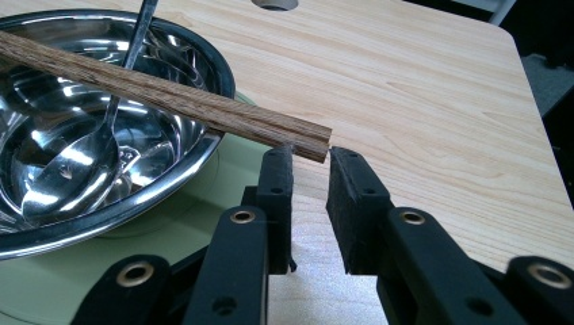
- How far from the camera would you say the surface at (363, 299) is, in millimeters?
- Approx. 131 mm
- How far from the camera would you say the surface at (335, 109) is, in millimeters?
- Approx. 210 mm
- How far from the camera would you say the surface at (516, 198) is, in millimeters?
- Approx. 179 mm
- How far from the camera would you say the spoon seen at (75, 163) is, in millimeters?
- Approx. 138 mm
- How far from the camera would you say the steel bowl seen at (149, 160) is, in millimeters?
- Approx. 153 mm
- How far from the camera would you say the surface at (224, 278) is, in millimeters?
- Approx. 53 mm
